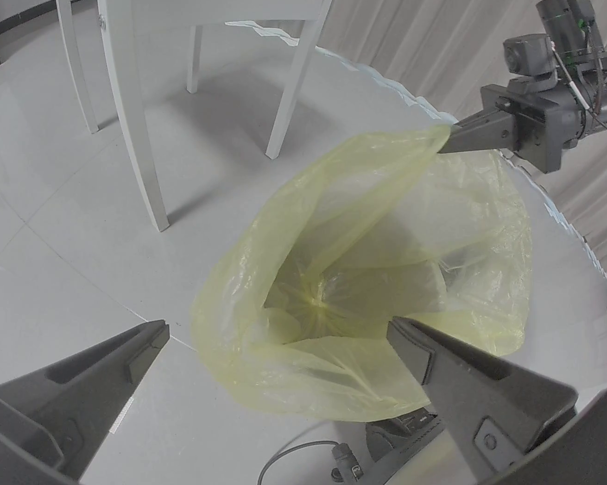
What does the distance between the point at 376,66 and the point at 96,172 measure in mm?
1446

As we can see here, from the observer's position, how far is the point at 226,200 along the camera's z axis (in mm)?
497

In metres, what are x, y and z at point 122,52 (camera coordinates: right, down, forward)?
(-0.161, -0.168, 0.135)

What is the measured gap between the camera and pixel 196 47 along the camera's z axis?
485 millimetres

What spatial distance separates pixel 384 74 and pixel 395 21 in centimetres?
30.6

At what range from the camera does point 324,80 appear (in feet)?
3.044

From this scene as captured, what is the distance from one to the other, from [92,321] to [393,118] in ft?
3.964

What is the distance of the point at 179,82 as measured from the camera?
2.044 ft

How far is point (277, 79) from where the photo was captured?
0.810 m

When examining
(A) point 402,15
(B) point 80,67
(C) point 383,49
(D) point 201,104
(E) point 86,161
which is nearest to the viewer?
(B) point 80,67

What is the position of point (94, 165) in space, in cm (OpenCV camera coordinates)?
(-47.8, -16.3, 40.8)

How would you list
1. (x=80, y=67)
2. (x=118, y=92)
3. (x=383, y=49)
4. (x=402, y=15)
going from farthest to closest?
(x=383, y=49) > (x=402, y=15) > (x=80, y=67) > (x=118, y=92)

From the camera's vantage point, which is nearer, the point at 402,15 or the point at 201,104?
the point at 201,104

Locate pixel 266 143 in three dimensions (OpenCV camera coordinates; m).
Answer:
(-0.099, -0.271, 0.616)

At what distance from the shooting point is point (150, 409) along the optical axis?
29.1cm

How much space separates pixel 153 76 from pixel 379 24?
1.146 m

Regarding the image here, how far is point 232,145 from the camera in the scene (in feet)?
1.878

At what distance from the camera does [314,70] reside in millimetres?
959

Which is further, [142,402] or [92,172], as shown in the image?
[92,172]

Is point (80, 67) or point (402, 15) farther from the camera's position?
point (402, 15)

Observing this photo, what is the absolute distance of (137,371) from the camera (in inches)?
2.58

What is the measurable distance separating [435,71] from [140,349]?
5.109 feet

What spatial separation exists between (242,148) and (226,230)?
0.803 ft
